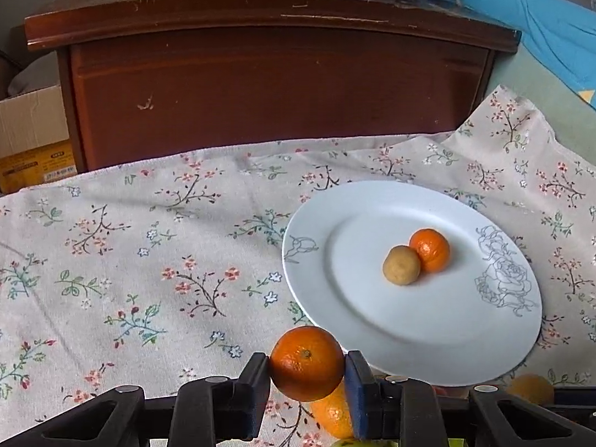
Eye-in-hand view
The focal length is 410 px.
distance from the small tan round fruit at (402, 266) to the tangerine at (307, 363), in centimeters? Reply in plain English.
A straight line from the small tan round fruit at (402, 266) to the tangerine at (307, 363) would be 15.5cm long.
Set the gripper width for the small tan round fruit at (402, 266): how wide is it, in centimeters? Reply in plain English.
The span of the small tan round fruit at (402, 266) from edge to edge is 2.6cm.
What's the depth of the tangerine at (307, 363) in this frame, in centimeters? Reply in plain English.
The z-distance from the camera to the tangerine at (307, 363) is 14.0cm.
